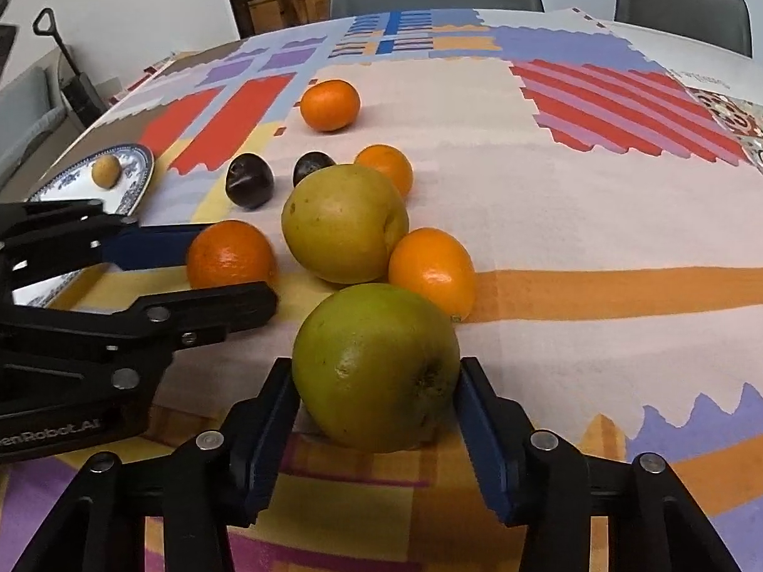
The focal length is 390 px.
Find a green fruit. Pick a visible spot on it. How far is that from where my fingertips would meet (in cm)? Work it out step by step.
Where the fingertips would meet: at (379, 370), depth ≈ 12.9 cm
Green fruit: at (375, 353), depth ≈ 8.9 cm
Ahead = object depth − fingertip depth = 8.9 − 12.9 = -4.0 cm
Right of the fingertips ≈ -0.1 cm
Down from the fingertips ≈ -1.5 cm
Distance = √(ahead² + right² + down²) = √((-4.0)² + (-0.1)² + (-1.5)²) = 4.3 cm
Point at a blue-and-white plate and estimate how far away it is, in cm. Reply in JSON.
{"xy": [72, 183], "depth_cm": 28.0}
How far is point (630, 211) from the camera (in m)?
0.17
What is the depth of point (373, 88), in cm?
30.2
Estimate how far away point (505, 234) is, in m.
0.17
